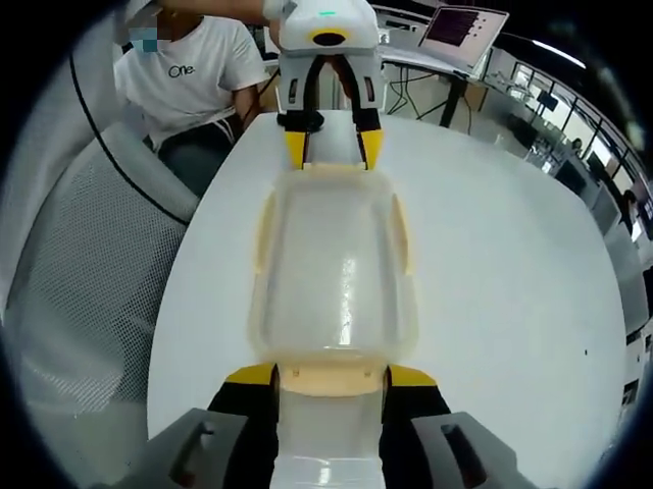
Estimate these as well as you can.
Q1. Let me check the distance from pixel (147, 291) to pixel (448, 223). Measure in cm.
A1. 34.9 centimetres

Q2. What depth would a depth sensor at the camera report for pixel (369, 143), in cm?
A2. 18.6 centimetres

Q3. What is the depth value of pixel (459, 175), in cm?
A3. 27.0 centimetres

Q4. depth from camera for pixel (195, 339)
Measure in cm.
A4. 15.2 centimetres

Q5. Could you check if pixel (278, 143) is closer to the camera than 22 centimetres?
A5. no

